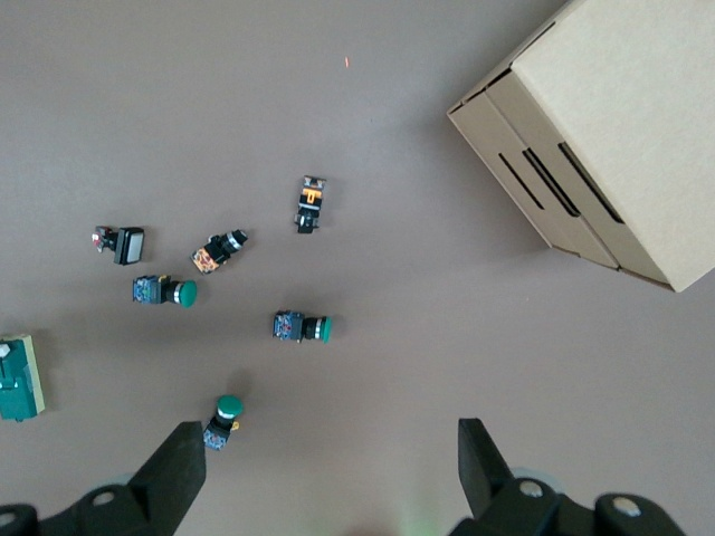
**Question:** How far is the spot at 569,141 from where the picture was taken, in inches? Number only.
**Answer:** 13.6

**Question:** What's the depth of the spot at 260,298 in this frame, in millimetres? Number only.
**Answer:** 627

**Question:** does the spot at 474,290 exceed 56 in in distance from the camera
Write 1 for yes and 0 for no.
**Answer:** 0

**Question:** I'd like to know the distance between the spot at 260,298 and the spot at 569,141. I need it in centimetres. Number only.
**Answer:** 44.5

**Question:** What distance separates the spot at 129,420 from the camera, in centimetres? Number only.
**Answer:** 66.5

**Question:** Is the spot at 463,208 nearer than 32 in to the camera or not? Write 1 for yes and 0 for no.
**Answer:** 1

